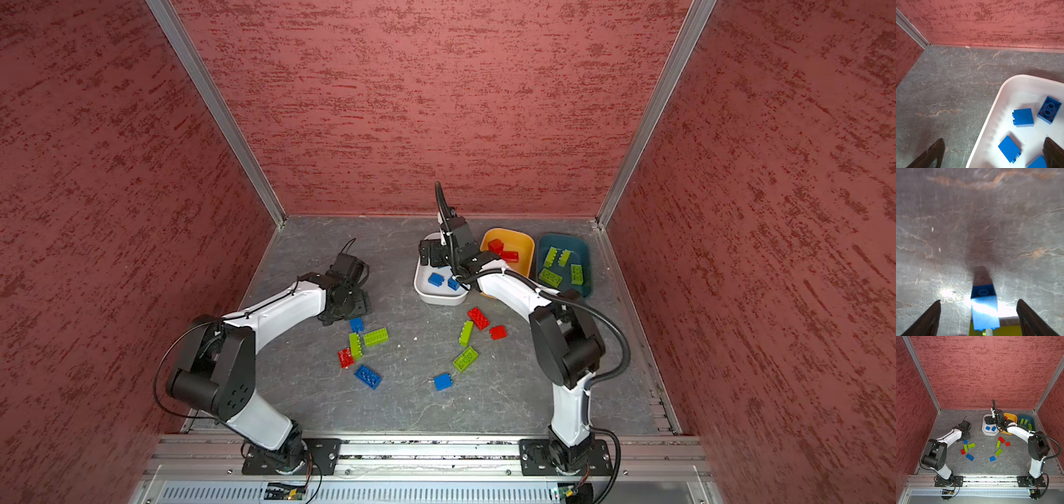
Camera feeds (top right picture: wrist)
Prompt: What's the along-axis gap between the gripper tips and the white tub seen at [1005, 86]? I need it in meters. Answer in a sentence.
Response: The forward distance from the fingertips along the tool axis to the white tub seen at [1005, 86] is 0.152 meters.

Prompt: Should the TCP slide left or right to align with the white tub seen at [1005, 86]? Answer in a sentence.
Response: Relative to the gripper, the white tub seen at [1005, 86] is on the right.

